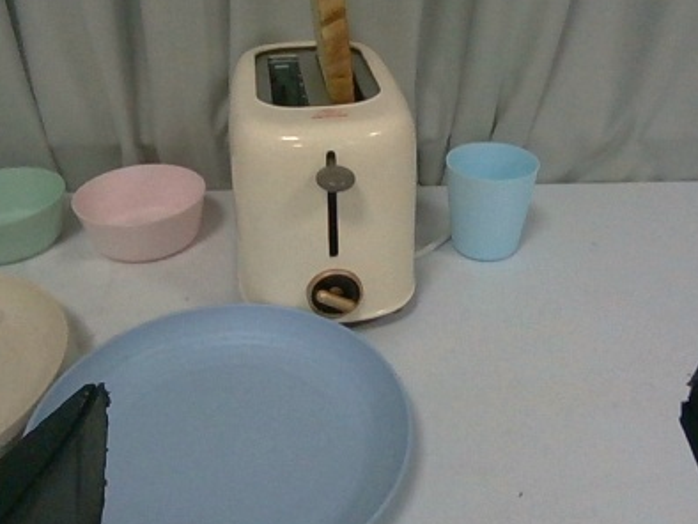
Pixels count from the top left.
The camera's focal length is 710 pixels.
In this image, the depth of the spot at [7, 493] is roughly 7.6 centimeters.
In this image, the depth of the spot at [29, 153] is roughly 67.8 centimeters.
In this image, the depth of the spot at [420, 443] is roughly 44.5 centimeters.
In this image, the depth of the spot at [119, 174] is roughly 65.8 centimeters.
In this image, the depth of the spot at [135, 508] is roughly 39.2 centimeters.
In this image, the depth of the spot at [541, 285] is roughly 58.7 centimeters.
